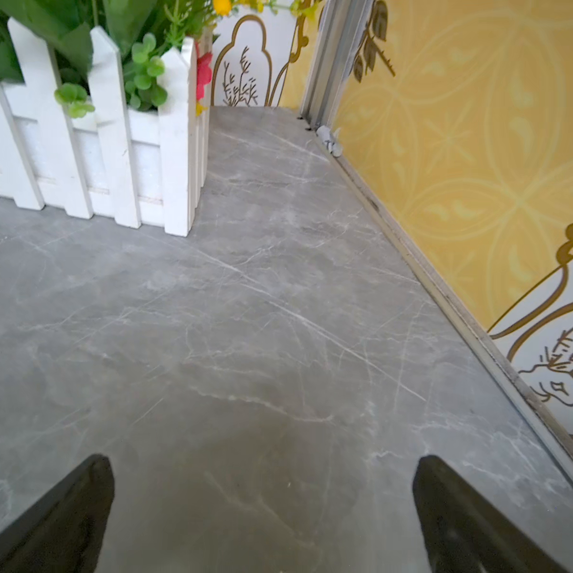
**Question:** What tool-frame translation puts the tip on the picket flower box @ (x=39, y=149)? Roughly is fine.
**Answer:** 151 millimetres to the left, 69 millimetres up, 174 millimetres forward

